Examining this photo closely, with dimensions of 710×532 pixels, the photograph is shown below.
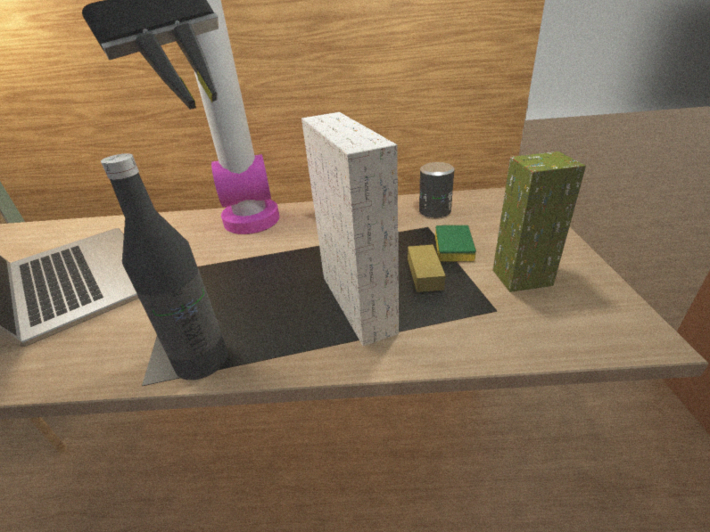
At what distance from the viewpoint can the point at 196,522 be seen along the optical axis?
4.100 feet

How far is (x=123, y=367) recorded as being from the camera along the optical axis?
56.8 cm

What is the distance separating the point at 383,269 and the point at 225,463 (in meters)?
1.258

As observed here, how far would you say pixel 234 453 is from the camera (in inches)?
56.67

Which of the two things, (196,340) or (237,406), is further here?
(237,406)

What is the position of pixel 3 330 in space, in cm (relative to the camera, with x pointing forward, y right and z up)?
(59.1, -53.7, -9.8)

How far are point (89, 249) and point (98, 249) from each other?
22mm

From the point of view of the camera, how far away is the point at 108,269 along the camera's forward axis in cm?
77.7

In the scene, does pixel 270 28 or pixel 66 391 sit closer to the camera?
pixel 66 391

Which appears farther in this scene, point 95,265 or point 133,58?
point 133,58

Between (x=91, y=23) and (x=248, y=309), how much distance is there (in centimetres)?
42.4

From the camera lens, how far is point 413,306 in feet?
2.084

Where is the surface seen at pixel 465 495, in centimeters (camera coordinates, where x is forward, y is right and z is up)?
(126.2, 36.0, -74.8)

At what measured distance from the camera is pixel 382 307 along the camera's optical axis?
0.542m

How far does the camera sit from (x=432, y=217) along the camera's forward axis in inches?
34.68

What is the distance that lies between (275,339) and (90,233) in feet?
2.154

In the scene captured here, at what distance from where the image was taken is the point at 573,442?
1382mm
